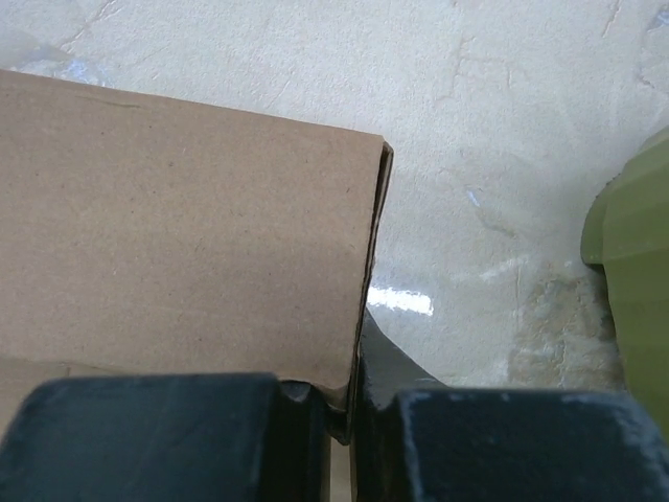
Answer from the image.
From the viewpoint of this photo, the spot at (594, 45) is 21.6 cm away.
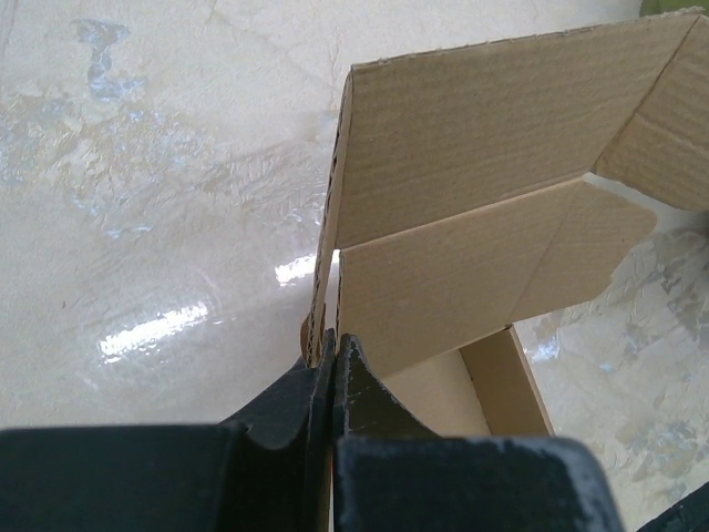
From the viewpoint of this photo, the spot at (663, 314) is 32.3 cm away.
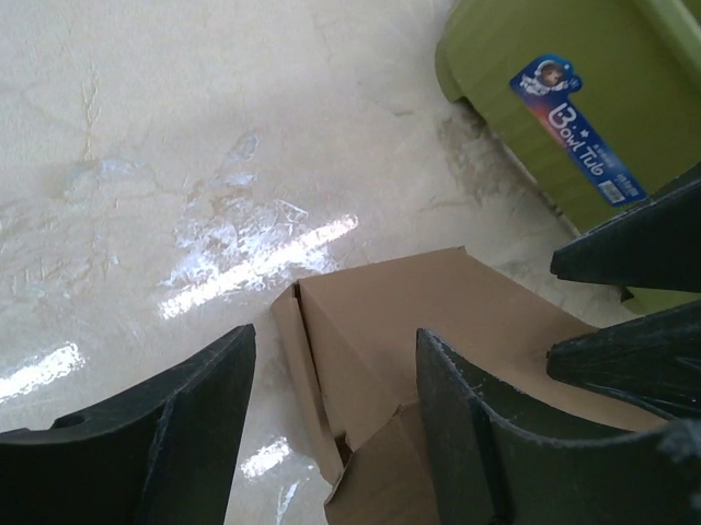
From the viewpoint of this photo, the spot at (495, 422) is 7.0 cm away.
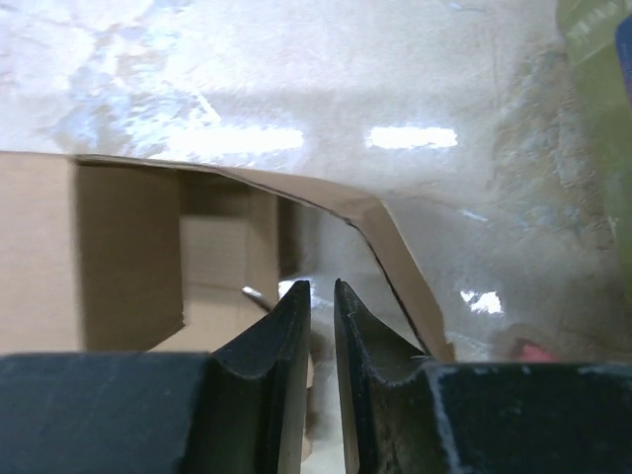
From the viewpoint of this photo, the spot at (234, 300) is 19.9 cm away.
